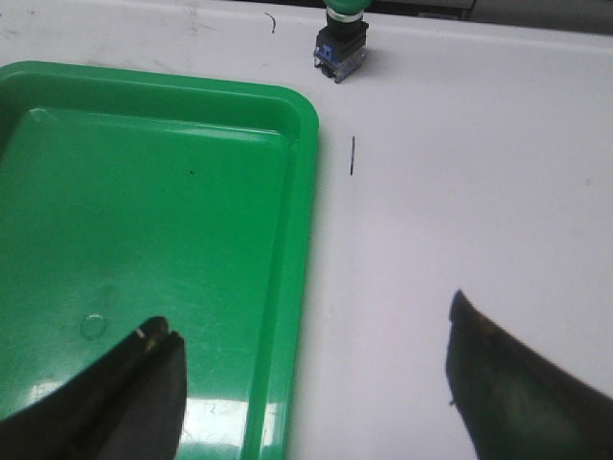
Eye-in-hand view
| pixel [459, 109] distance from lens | 40.6 cm |
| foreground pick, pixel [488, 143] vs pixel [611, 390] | pixel [611, 390] |
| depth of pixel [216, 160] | 37.0 cm |
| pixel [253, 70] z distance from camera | 41.9 cm |
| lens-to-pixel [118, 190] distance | 35.3 cm |
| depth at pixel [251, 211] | 34.9 cm |
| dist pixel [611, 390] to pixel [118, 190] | 36.1 cm |
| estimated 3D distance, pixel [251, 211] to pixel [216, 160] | 5.4 cm |
